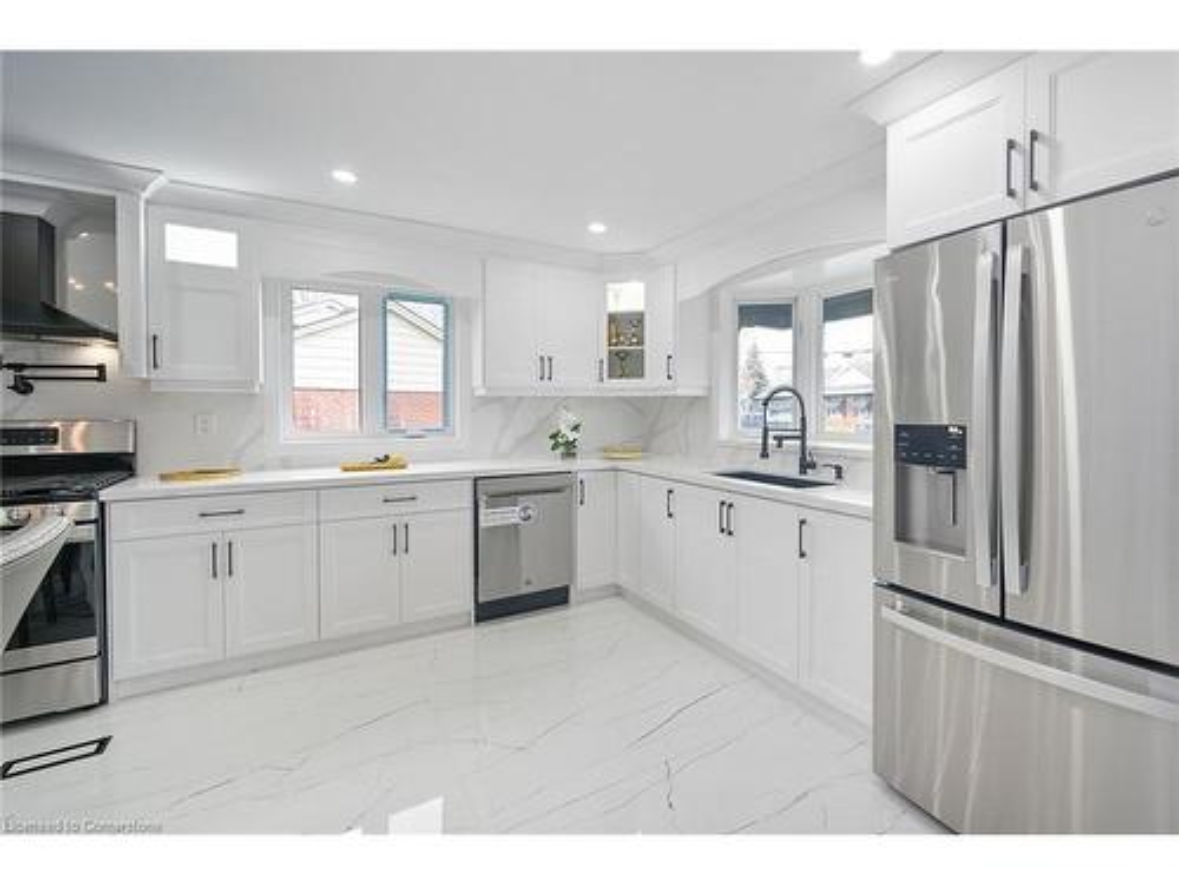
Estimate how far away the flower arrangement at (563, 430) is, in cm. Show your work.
Endpoints: (570, 410), (560, 458)
Actual size ≈ 32.8 cm
Size in pixels = √((570 − 560)² + (458 − 410)²) = 49 px
Focal length ≈ 560 px
Depth = focal length × actual size ÷ size in pixels = 560 × 32.8 ÷ 49 = 374.9 cm
